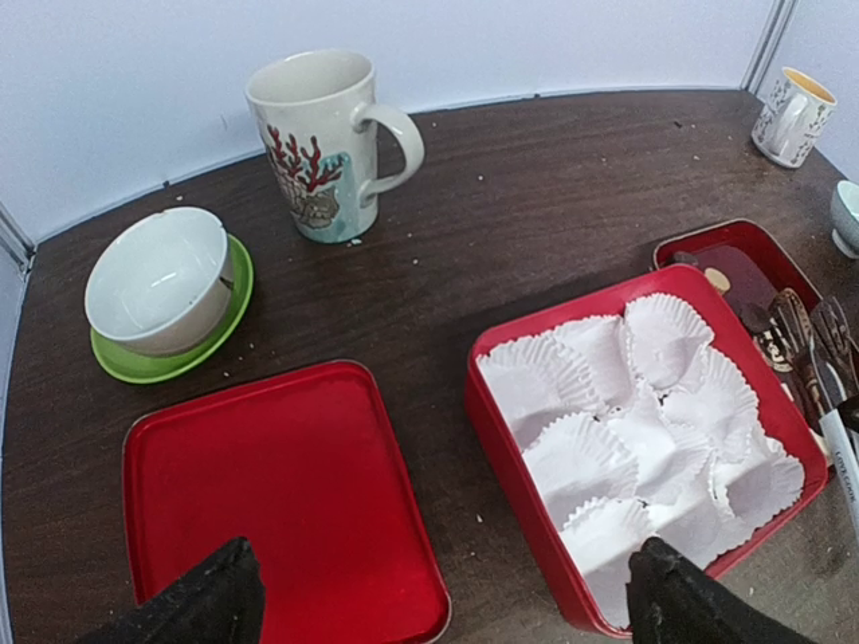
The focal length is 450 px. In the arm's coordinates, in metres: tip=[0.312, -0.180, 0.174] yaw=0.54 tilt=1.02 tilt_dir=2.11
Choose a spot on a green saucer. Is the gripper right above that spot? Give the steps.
Green saucer: pixel (129, 368)
Where the gripper would land: (442, 590)
Offset right in the image ≈ -0.234 m
Offset up in the image ≈ 0.127 m
Image right, in the arm's axes = (cos(yaw), sin(yaw)) = (cos(0.54), sin(0.54)) = (0.858, 0.514)
Image up, in the arm's axes = (-sin(yaw), cos(yaw)) = (-0.514, 0.858)
Move = offset right · image right + offset up · image up = -0.234 · (0.858, 0.514) + 0.127 · (-0.514, 0.858) = (-0.266, -0.011) m
New position = tip + move = (0.312, -0.180) + (-0.266, -0.011) = (0.046, -0.191) m
Distance to move = √((-0.266)² + (-0.011)²) = 0.266 m
Lined up (within 0.02 m)? 0.266 ≥ 0.02, so no
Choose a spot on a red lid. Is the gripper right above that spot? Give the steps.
Red lid: pixel (285, 462)
Where the gripper would land: (442, 590)
Offset right in the image ≈ -0.099 m
Offset up in the image ≈ 0.074 m
Image right, in the arm's axes = (cos(yaw), sin(yaw)) = (cos(0.54), sin(0.54)) = (0.858, 0.514)
Image up, in the arm's axes = (-sin(yaw), cos(yaw)) = (-0.514, 0.858)
Move = offset right · image right + offset up · image up = -0.099 · (0.858, 0.514) + 0.074 · (-0.514, 0.858) = (-0.123, 0.013) m
New position = tip + move = (0.312, -0.180) + (-0.123, 0.013) = (0.189, -0.167) m
Distance to move = √((-0.123)² + 0.013²) = 0.124 m
Lined up (within 0.02 m)? 0.124 ≥ 0.02, so no
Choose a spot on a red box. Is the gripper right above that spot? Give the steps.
Red box: pixel (783, 423)
Where the gripper would land: (442, 590)
Offset right in the image ≈ 0.224 m
Offset up in the image ≈ 0.079 m
Image right, in the arm's axes = (cos(yaw), sin(yaw)) = (cos(0.54), sin(0.54)) = (0.858, 0.514)
Image up, in the arm's axes = (-sin(yaw), cos(yaw)) = (-0.514, 0.858)
Move = offset right · image right + offset up · image up = 0.224 · (0.858, 0.514) + 0.079 · (-0.514, 0.858) = (0.152, 0.183) m
New position = tip + move = (0.312, -0.180) + (0.152, 0.183) = (0.464, 0.003) m
Distance to move = √(0.152² + 0.183²) = 0.238 m
Lined up (within 0.02 m)? 0.238 ≥ 0.02, so no
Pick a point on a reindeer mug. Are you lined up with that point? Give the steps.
Reindeer mug: pixel (332, 126)
Where the gripper would land: (442, 590)
Offset right in the image ≈ -0.075 m
Offset up in the image ≈ 0.252 m
Image right, in the arm's axes = (cos(yaw), sin(yaw)) = (cos(0.54), sin(0.54)) = (0.858, 0.514)
Image up, in the arm's axes = (-sin(yaw), cos(yaw)) = (-0.514, 0.858)
Move = offset right · image right + offset up · image up = -0.075 · (0.858, 0.514) + 0.252 · (-0.514, 0.858) = (-0.194, 0.178) m
New position = tip + move = (0.312, -0.180) + (-0.194, 0.178) = (0.118, -0.002) m
Distance to move = √((-0.194)² + 0.178²) = 0.263 m
Lined up (within 0.02 m)? 0.263 ≥ 0.02, so no
